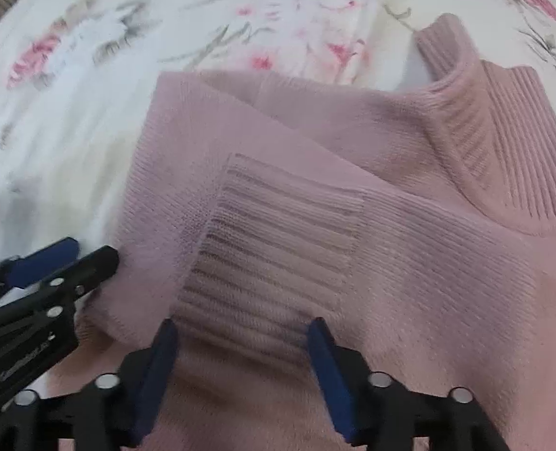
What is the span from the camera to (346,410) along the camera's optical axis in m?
0.070

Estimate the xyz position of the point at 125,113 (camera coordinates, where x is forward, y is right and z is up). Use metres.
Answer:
(0.175, -0.104, 0.081)

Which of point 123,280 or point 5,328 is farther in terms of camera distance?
point 123,280

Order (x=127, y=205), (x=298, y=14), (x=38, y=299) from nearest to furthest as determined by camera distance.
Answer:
(x=38, y=299) < (x=127, y=205) < (x=298, y=14)

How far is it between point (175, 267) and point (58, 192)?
0.366ft

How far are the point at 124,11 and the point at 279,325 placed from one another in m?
0.338

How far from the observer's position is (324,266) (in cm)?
13.6

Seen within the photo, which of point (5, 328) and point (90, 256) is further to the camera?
point (90, 256)

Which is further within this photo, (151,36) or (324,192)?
(151,36)

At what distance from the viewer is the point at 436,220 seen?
129 millimetres

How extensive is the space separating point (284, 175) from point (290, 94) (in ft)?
0.180

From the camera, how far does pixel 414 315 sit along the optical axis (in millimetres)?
123

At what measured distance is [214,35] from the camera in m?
0.192

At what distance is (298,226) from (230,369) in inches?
3.01

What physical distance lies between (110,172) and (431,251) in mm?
190

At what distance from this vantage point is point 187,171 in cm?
15.2

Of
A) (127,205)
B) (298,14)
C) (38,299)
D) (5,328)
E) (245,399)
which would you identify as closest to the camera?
(5,328)

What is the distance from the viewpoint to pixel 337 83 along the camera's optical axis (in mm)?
169

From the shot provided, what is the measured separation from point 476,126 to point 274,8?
0.590 feet

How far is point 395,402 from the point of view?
0.065 metres

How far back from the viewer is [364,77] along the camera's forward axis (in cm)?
17.1

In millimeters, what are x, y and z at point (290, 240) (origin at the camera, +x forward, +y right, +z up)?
(139, 6, -7)

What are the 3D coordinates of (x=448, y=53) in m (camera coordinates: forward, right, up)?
(0.151, 0.122, 0.120)
